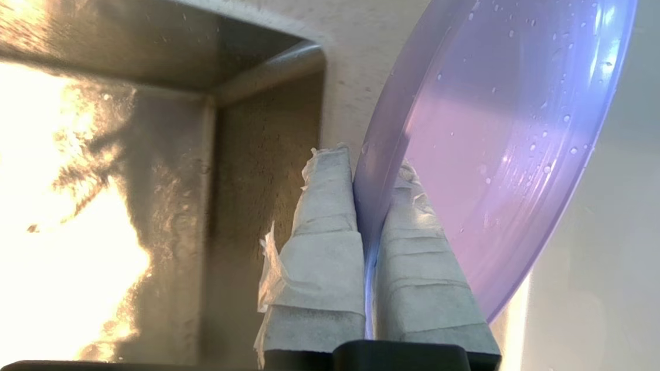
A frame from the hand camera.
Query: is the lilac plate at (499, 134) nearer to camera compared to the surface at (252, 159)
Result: Yep.
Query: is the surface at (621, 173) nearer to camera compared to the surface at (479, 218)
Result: Nope.
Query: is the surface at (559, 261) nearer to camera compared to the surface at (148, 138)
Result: Yep.
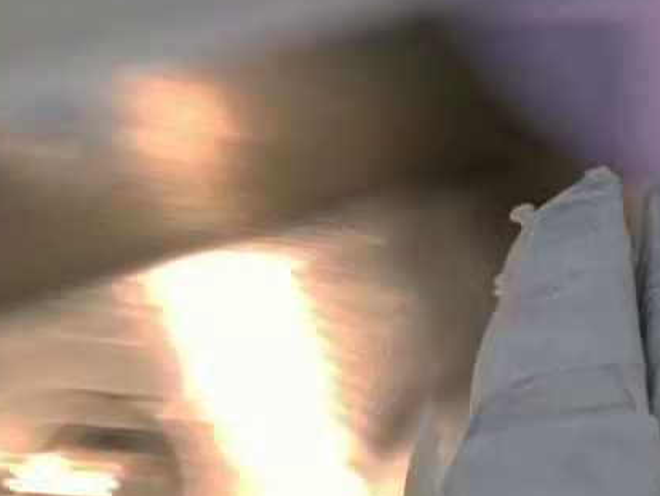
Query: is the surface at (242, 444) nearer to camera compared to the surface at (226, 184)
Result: Nope.
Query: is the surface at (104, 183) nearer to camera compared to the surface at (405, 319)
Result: Yep.
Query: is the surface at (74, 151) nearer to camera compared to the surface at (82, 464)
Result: Yep.
